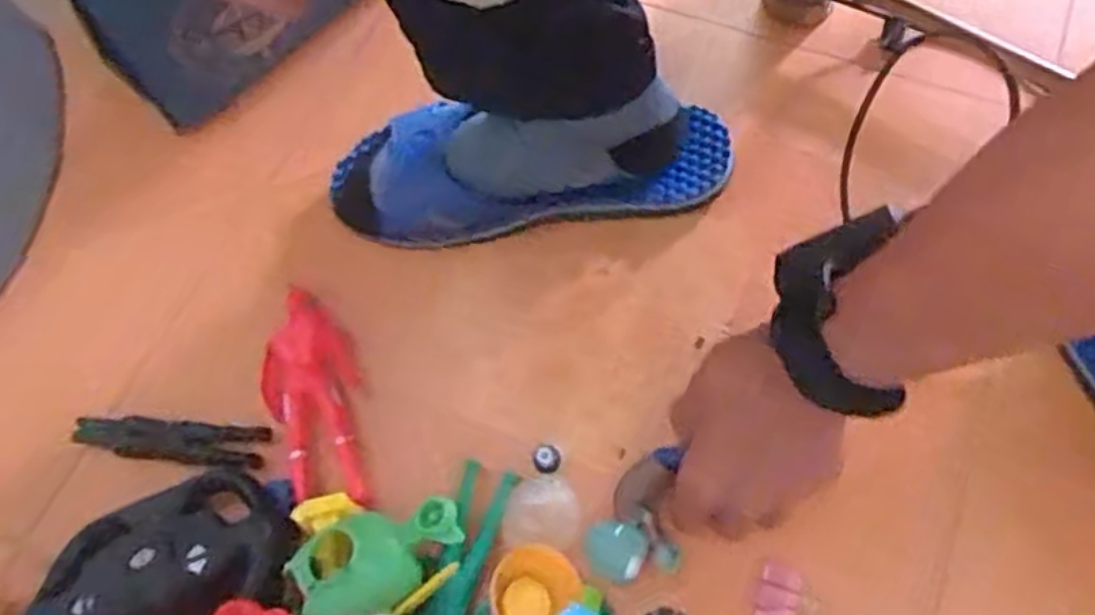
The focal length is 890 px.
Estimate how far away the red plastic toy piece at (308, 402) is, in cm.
54.7
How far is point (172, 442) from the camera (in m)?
0.527
